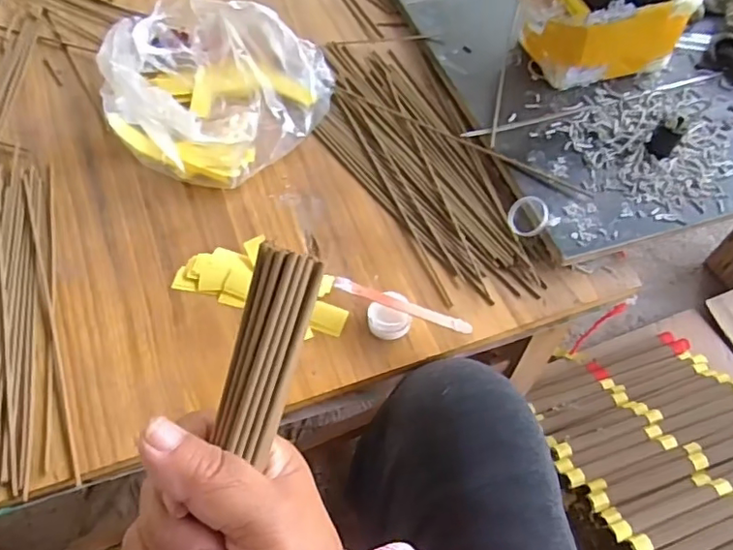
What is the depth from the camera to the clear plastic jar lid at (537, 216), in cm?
54.6
